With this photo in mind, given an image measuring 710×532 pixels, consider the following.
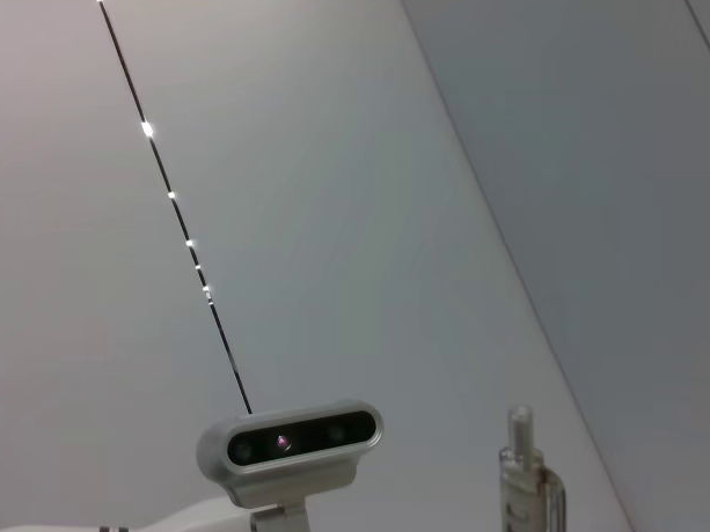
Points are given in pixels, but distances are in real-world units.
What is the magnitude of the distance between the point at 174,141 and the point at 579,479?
2.104 feet

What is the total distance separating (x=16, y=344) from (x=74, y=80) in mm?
313

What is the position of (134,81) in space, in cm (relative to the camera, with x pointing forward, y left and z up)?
(85.6, 26.5, 22.3)

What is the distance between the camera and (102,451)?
75.7 centimetres

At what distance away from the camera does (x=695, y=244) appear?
0.609m

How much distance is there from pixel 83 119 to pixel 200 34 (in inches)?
7.29

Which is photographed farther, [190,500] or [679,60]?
[190,500]

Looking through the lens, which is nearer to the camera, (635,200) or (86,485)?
(635,200)

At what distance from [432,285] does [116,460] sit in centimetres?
41.6

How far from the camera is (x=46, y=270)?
782 millimetres

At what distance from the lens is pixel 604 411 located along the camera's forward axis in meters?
0.829

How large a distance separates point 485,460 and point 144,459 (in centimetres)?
39.3

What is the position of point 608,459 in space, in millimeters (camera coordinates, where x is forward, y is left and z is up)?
(852, -307, -235)

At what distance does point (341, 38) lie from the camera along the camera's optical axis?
0.938 meters

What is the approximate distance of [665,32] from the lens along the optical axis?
57.0 centimetres

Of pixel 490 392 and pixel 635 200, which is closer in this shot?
pixel 635 200

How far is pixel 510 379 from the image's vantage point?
0.873 metres

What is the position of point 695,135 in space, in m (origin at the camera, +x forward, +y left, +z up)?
(0.572, -0.277, 0.106)

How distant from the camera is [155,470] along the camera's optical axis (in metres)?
0.765

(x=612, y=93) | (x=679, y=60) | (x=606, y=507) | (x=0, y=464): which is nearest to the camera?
(x=679, y=60)

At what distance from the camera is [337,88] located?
91.9 cm

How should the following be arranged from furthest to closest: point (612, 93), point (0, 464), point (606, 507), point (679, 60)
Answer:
point (606, 507) > point (0, 464) > point (612, 93) > point (679, 60)

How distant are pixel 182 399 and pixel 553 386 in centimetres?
45.0
